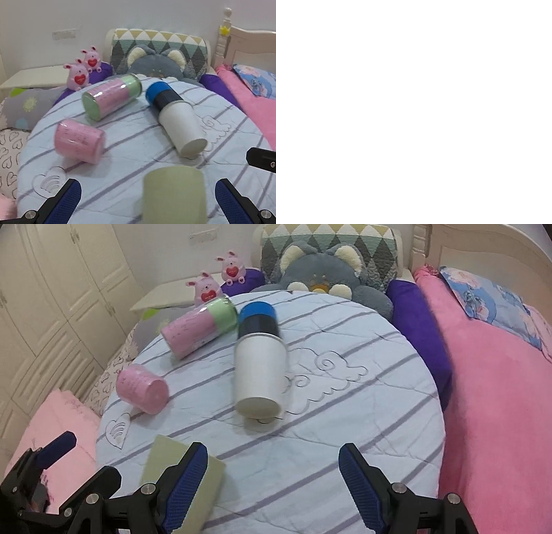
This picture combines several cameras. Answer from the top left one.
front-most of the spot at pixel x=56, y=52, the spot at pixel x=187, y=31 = The spot at pixel x=187, y=31
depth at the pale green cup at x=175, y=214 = 13 cm
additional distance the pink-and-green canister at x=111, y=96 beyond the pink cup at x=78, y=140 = 11 cm
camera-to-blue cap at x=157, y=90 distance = 35 cm
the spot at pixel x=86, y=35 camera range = 121 cm
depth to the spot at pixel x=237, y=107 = 72 cm
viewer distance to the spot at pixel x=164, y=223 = 13 cm
